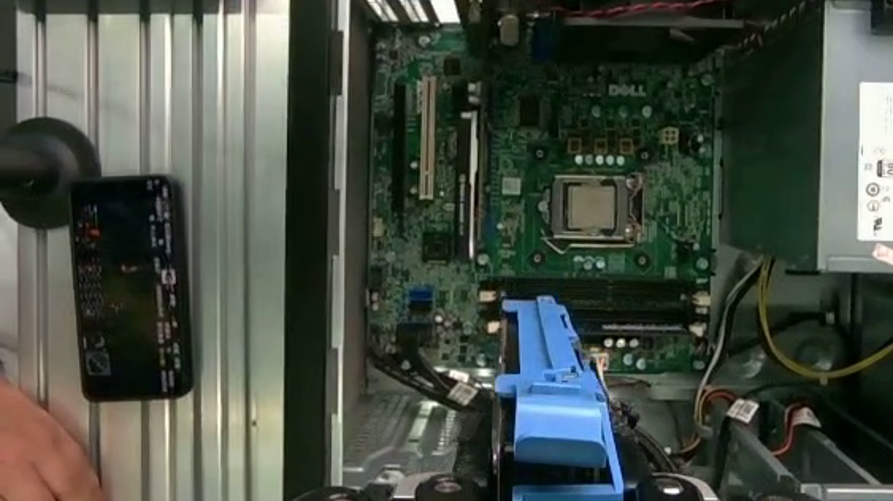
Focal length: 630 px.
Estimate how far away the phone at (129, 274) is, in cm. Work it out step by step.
Actual size ≈ 16.3 cm
Edges: (123, 178), (138, 398)
Apparent size = √((138 - 123)² + (398 - 178)²) = 221 px
Depth = focal length × actual size / apparent size = 630 × 16.3 / 221 = 46.5 cm
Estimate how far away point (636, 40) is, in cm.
33.5
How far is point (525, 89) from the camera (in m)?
0.45
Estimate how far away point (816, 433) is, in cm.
38.6
